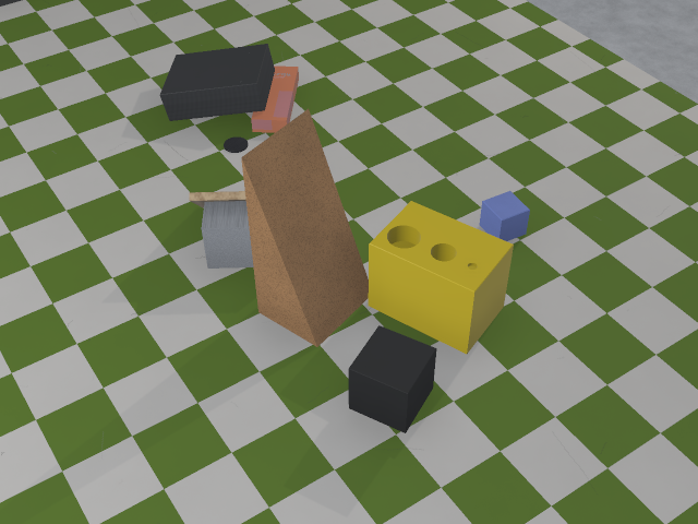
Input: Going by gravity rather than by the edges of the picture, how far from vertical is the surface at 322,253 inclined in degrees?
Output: 21
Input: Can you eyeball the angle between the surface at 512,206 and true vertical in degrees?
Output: 90
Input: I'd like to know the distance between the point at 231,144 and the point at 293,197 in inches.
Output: 9.8
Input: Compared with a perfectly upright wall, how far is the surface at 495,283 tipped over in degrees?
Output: 0
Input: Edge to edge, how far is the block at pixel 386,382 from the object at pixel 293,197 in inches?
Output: 1.9
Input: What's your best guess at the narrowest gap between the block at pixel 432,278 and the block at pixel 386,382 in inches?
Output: 1.7
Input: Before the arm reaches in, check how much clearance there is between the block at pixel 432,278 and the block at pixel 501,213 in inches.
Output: 2.5
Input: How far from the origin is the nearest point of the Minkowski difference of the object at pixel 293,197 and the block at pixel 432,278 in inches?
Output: 0.2
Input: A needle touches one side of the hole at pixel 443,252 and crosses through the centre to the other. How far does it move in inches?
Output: 0.8
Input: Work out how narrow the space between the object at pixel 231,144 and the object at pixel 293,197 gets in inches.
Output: 6.8
